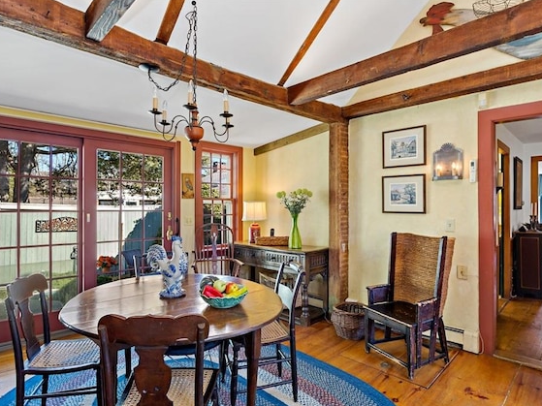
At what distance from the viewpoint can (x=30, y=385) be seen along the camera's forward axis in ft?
8.49

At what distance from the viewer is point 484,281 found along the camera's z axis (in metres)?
2.97

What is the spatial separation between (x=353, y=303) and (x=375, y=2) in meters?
2.99

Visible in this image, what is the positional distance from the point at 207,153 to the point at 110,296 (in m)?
2.82

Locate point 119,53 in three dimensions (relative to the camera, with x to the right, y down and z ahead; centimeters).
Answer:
(-96, -95, 216)

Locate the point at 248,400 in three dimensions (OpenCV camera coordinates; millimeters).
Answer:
(-123, 1106, 1863)

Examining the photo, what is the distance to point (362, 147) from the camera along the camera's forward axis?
385 centimetres

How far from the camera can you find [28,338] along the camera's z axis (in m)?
1.98

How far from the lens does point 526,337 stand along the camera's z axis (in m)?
3.27

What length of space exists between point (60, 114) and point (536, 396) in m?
4.69

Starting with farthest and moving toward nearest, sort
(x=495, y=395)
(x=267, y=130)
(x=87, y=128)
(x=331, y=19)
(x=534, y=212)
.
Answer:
(x=534, y=212) > (x=267, y=130) > (x=87, y=128) > (x=331, y=19) > (x=495, y=395)

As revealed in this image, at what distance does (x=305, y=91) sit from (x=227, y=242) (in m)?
2.43

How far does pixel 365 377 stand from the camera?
259cm

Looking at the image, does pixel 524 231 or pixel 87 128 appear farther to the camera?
pixel 524 231

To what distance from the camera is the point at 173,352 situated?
1989 millimetres

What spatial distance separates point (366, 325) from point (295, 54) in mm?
2520

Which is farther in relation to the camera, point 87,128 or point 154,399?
point 87,128

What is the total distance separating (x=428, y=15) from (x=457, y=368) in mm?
3156

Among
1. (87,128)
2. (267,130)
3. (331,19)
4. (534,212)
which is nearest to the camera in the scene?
(331,19)

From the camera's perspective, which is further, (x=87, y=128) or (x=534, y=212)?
(x=534, y=212)

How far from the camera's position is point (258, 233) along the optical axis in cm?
453

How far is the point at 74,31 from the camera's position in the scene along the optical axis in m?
1.95

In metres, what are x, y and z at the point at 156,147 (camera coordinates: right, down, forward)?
(-1.41, -0.68, 4.16)
